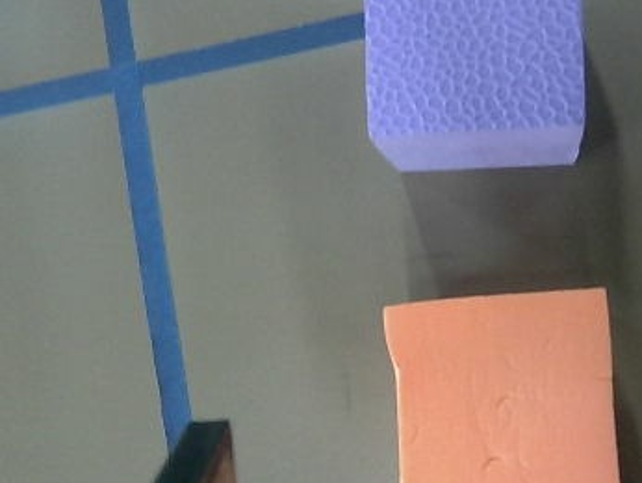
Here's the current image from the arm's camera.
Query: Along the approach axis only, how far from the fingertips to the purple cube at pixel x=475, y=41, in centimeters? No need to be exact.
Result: 9 centimeters along the approach axis.
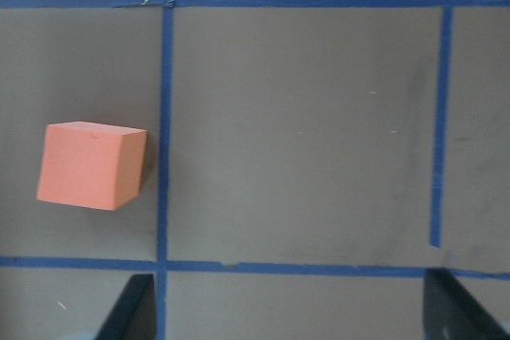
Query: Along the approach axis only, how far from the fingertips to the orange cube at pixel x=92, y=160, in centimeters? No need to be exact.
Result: 18 centimeters along the approach axis.
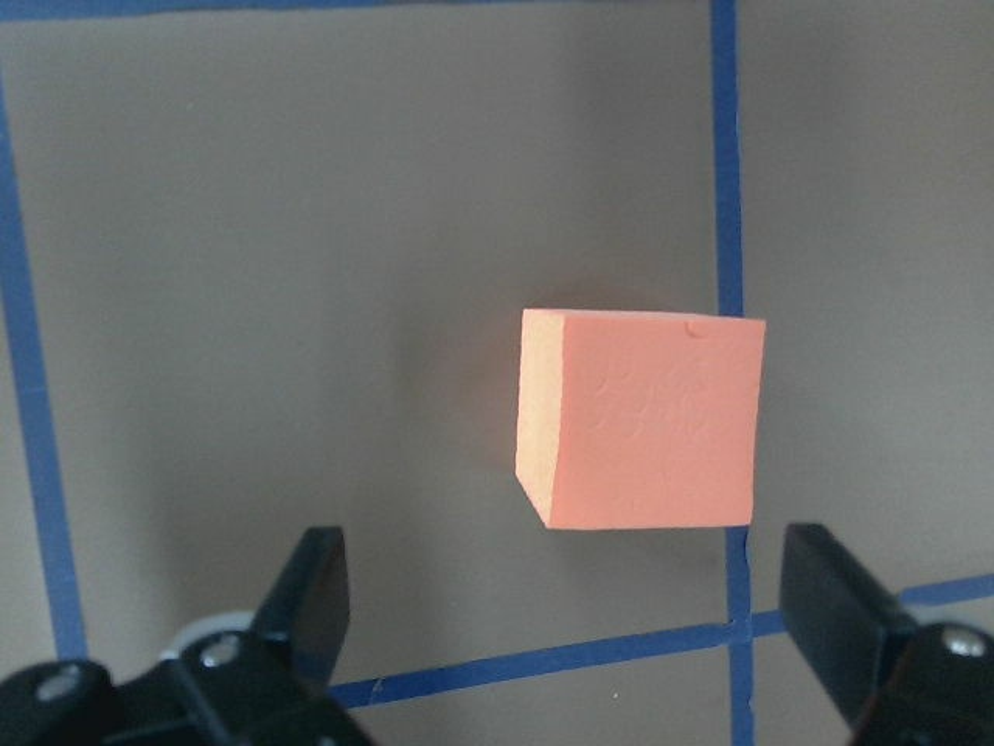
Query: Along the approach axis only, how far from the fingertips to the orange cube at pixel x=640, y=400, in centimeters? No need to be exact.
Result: 5 centimeters along the approach axis.
